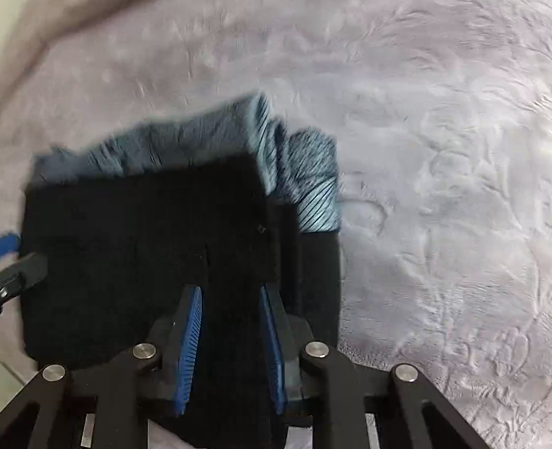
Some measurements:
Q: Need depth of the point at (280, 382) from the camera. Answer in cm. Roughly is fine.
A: Maybe 7 cm.
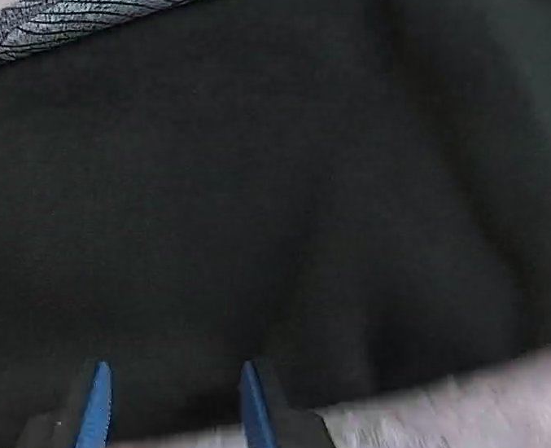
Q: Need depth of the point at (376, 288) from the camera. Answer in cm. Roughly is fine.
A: Maybe 16 cm.
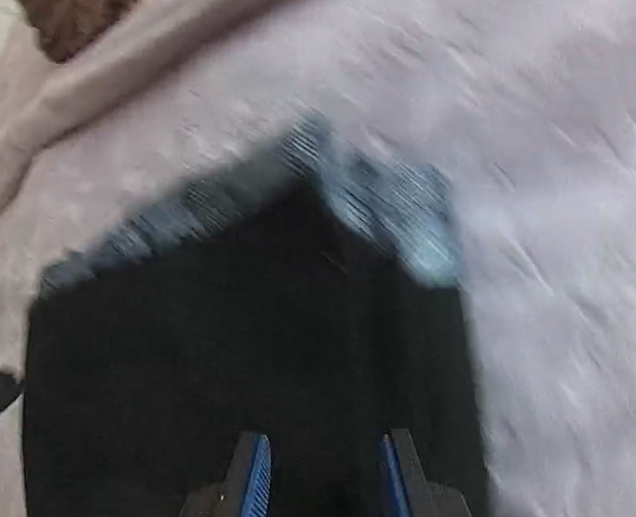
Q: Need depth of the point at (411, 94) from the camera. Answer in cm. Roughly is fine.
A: Maybe 25 cm.
